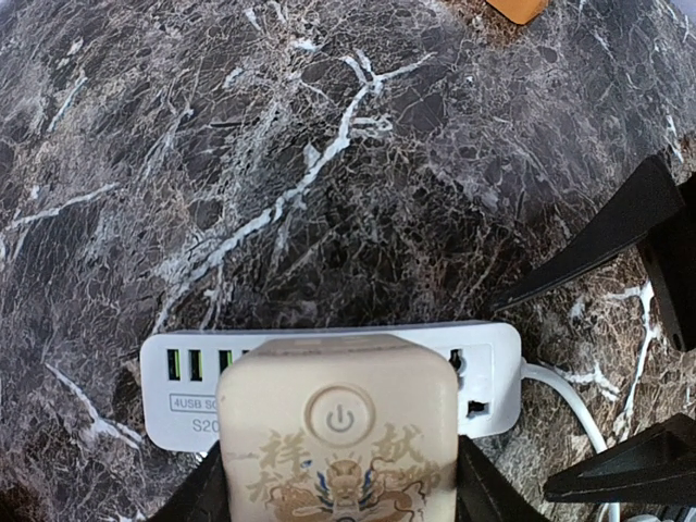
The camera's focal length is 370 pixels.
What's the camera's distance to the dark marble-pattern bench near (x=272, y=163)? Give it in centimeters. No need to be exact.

18 centimeters

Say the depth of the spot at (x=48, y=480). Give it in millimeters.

144 millimeters

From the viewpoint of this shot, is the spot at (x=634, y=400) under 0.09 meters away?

no

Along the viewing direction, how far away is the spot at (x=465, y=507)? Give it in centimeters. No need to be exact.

7 centimeters

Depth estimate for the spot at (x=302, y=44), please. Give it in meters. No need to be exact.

0.19 meters

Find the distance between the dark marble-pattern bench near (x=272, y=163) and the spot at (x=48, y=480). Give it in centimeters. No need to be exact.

22 centimeters

